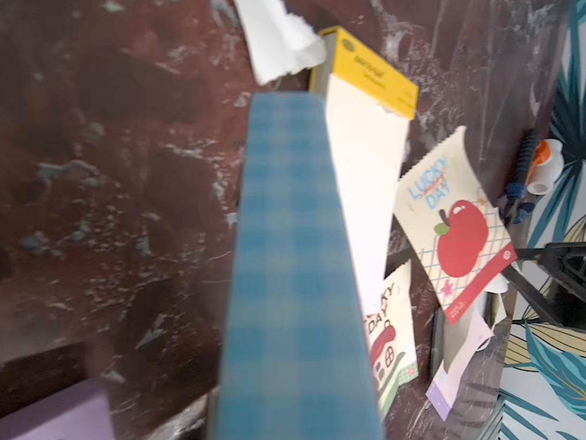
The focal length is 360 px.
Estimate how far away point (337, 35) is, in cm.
17.7
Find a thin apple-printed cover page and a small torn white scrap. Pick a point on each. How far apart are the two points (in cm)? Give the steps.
Thin apple-printed cover page: at (448, 217), depth ≈ 30.5 cm
Small torn white scrap: at (285, 44), depth ≈ 17.1 cm
Difference in the image plane ≈ 15.8 cm
Depth difference = 30.5 - 17.1 = 13.4 cm
Total distance = √(difference in the image plane² + depth difference²) = √(15.8² + 13.4²) = 20.7 cm
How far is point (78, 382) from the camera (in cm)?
13.2
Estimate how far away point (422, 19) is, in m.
0.256
